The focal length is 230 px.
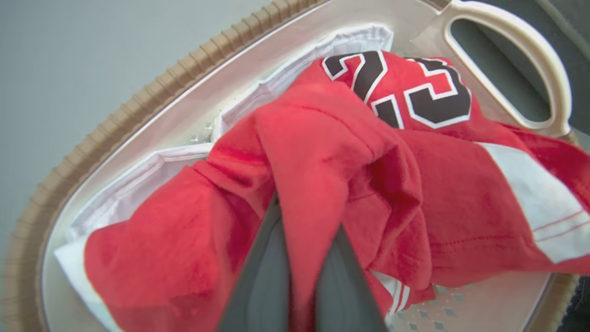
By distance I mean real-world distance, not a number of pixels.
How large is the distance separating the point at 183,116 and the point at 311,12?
99mm

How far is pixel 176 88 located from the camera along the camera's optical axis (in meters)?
0.11

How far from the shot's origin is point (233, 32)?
0.12 metres

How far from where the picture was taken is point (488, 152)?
0.12 meters

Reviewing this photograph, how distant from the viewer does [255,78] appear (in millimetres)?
148

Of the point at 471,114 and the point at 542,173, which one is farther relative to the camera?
the point at 471,114

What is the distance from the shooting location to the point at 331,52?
0.573ft

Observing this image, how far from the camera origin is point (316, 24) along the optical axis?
149mm

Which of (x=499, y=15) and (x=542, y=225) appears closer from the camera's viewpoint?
(x=542, y=225)

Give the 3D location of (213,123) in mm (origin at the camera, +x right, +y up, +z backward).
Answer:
(-54, 23, -146)

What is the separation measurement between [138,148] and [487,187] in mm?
188

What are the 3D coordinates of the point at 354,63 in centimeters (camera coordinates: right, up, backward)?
(4.1, 6.6, -15.7)

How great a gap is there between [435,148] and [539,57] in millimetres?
86

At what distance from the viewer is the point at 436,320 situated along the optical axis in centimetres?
16.1

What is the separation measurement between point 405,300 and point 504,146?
127mm

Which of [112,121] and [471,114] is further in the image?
[471,114]

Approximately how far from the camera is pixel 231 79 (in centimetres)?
13.4

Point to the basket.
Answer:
(138, 99)
